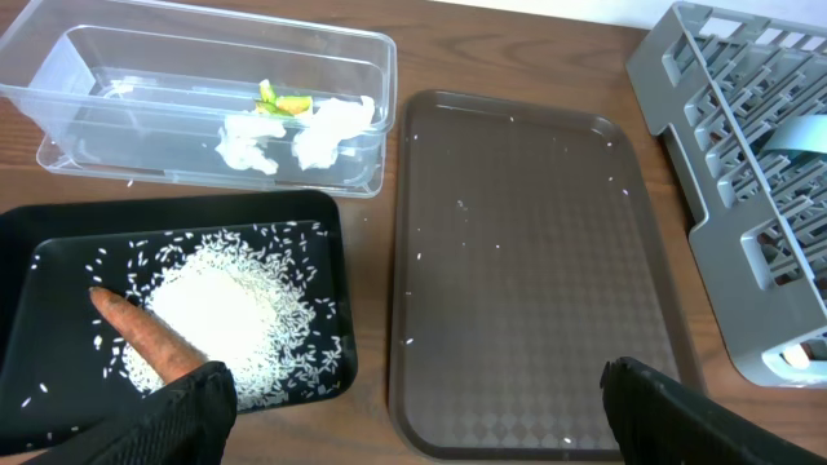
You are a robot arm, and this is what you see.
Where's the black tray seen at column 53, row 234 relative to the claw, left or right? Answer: left
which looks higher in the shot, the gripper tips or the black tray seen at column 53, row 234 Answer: the black tray seen at column 53, row 234
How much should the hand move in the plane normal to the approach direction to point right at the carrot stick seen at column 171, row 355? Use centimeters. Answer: left 18.8 centimeters; down 15.3 centimeters
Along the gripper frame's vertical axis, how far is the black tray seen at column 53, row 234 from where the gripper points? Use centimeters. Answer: down 8.7 centimeters
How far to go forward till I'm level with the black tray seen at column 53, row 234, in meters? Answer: 0.250 meters
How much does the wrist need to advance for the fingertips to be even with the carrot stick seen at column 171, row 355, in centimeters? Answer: 17.4 centimeters
